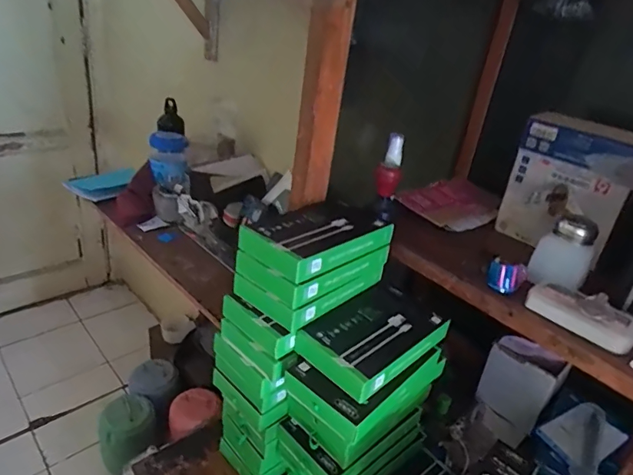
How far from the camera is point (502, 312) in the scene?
1.522ft

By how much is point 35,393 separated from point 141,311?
1.436 feet

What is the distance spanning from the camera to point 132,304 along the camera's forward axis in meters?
1.817

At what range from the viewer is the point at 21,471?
4.100 ft

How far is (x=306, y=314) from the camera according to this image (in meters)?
0.453

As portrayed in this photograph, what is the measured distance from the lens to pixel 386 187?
0.569 metres

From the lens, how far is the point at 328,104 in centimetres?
50.6

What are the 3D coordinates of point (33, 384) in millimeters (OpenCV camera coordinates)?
(-947, 492, 1523)

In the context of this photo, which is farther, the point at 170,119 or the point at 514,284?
the point at 170,119

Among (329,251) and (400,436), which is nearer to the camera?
(329,251)

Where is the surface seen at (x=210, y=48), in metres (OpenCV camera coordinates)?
(-0.294, -0.522, 1.260)

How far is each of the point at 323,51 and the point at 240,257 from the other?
232 mm

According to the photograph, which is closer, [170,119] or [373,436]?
[373,436]

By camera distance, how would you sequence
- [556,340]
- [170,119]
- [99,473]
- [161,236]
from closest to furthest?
[556,340] < [161,236] < [170,119] < [99,473]

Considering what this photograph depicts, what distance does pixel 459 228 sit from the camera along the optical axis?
0.599 m

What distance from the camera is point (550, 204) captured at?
0.565m

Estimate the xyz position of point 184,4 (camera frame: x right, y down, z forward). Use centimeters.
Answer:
(-42.6, -75.2, 147.3)

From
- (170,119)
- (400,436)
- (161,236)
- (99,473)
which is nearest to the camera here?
(400,436)

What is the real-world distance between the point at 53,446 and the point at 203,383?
45.4cm

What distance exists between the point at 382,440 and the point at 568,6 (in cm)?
58.0

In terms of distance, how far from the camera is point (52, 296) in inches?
67.86

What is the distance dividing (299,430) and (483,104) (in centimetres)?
54.7

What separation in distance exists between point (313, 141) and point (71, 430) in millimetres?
1314
